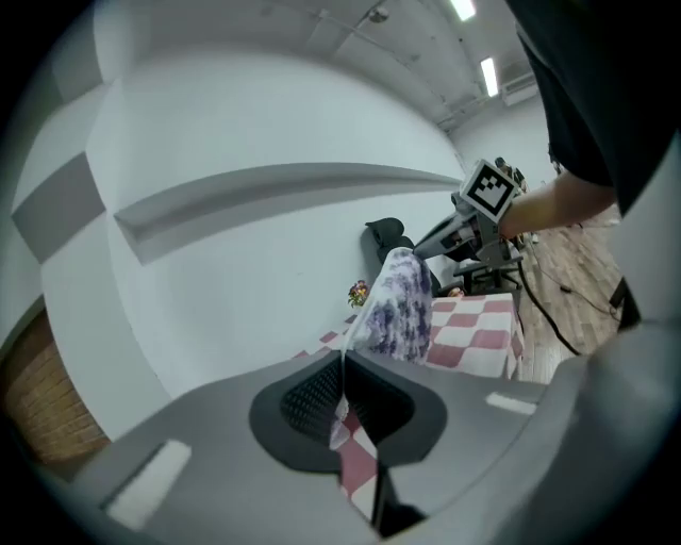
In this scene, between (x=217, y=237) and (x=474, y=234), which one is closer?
(x=474, y=234)

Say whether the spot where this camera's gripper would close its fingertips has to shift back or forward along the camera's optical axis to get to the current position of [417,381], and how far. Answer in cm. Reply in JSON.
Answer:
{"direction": "back", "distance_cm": 4.7}

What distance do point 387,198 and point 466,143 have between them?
12.480ft

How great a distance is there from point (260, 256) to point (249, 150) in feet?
1.390

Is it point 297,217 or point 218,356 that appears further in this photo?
point 297,217

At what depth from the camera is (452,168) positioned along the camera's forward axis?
2.042 meters

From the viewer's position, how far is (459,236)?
207mm

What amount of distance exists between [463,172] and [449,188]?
1.243 m

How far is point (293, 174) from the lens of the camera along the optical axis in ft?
2.151

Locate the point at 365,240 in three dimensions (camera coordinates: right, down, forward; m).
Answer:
(0.153, -0.189, 0.940)

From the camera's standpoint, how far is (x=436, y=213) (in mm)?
1617

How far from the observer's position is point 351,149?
2.534ft

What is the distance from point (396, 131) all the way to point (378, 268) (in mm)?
1305

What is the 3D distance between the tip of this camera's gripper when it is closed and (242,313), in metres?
0.592

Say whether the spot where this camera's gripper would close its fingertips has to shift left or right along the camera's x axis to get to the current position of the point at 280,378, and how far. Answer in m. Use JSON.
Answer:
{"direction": "left", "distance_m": 0.037}

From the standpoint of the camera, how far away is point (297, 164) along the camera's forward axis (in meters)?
0.597

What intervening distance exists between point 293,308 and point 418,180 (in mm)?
1783

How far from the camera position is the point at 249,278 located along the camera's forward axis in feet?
1.917

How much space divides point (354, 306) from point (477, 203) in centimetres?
55.8

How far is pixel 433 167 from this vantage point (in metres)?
1.469

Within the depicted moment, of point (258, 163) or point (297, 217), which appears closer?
point (258, 163)

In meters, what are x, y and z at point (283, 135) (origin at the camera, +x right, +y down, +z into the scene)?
(-0.249, -0.602, 0.562)

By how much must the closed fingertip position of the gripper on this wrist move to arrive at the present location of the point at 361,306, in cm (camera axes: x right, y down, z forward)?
(7.9, 8.8, 53.5)

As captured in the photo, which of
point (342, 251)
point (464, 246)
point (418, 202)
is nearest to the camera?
point (464, 246)

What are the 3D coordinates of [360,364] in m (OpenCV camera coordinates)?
(0.012, 0.055, 0.087)

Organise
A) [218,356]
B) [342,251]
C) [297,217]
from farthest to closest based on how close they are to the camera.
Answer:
[342,251] → [297,217] → [218,356]

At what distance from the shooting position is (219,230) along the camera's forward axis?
54.1cm
